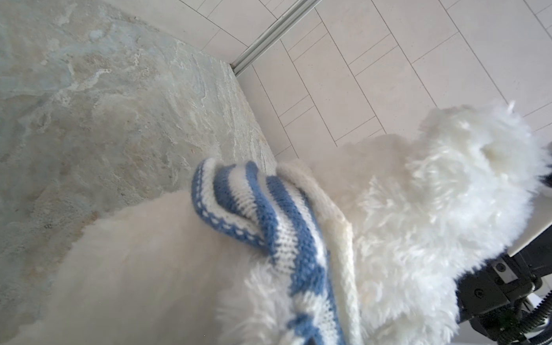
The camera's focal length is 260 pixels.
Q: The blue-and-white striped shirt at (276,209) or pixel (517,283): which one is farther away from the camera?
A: Pixel (517,283), it's more distant.
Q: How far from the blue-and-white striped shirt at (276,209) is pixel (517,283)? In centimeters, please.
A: Estimated: 21.9 cm.
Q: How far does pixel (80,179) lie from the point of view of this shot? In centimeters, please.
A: About 31.1 cm from the camera.
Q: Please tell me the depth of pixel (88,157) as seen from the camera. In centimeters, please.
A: It's 33.1 cm away.
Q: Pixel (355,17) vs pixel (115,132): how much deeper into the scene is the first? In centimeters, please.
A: About 35.9 cm further away.
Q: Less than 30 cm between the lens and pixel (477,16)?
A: no
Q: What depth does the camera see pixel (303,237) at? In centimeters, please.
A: I'd estimate 8.4 cm.
